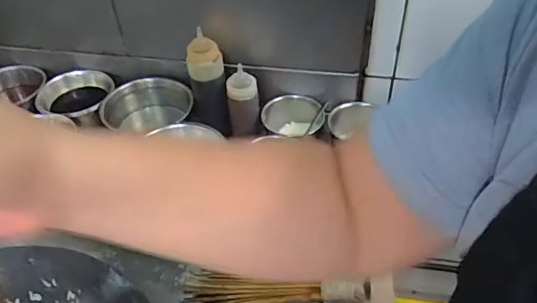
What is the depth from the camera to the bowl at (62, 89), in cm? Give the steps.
Edges: (39, 90), (114, 89)
Real size across the view ≈ 15.3 cm
Apparent size = sqrt((114 - 39)^2 + (90 - 89)^2) = 75 px
Focal length ≈ 470 px
Depth = focal length * real size / apparent size = 470 * 15.3 / 75 = 95.9 cm
